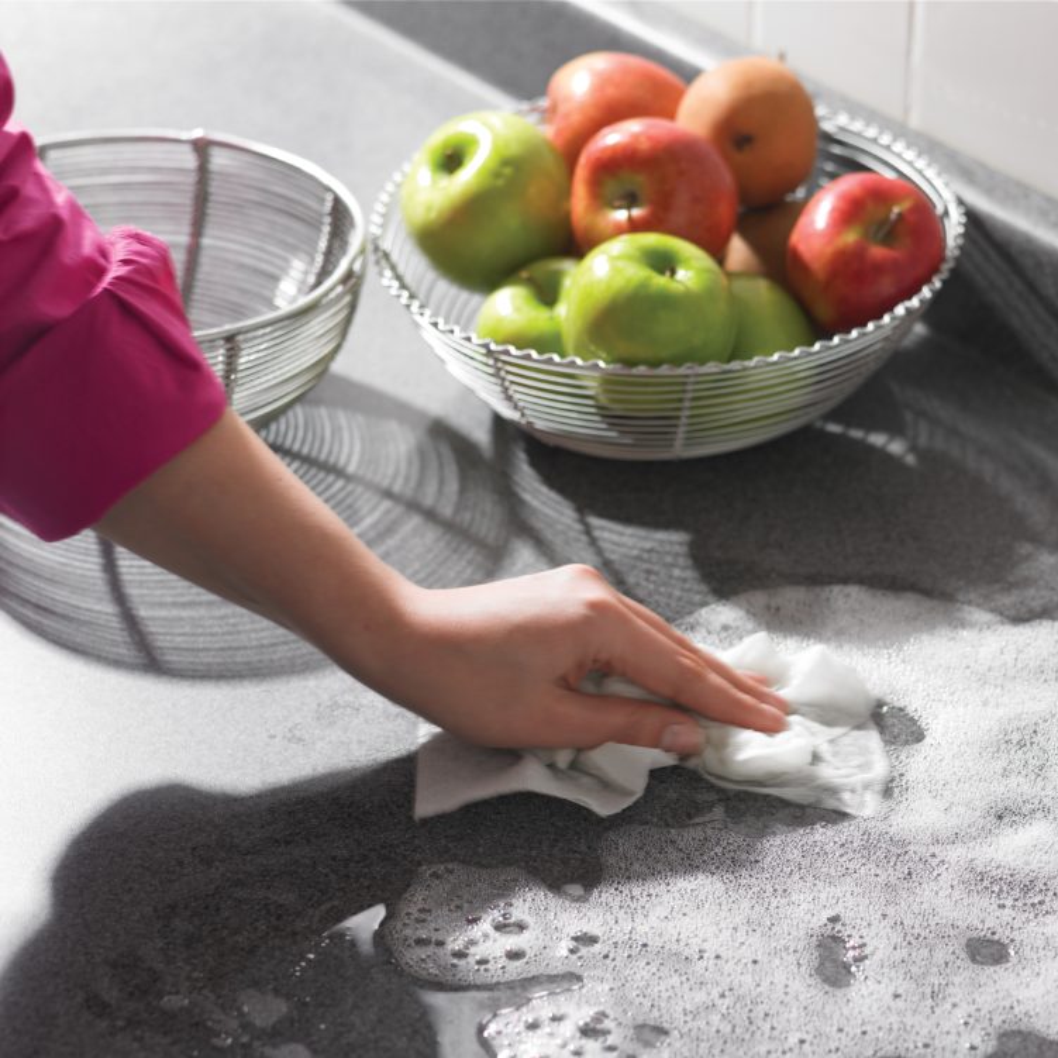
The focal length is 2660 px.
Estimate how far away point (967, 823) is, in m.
1.03
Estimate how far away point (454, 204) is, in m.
1.21
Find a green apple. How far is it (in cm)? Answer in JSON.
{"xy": [486, 197], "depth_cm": 120.5}
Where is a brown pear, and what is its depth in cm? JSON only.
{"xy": [755, 124], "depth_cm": 121.8}
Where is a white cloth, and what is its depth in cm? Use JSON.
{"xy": [729, 755], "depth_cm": 104.5}
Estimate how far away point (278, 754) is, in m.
1.07
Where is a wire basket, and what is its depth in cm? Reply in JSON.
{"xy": [667, 389], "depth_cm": 115.6}
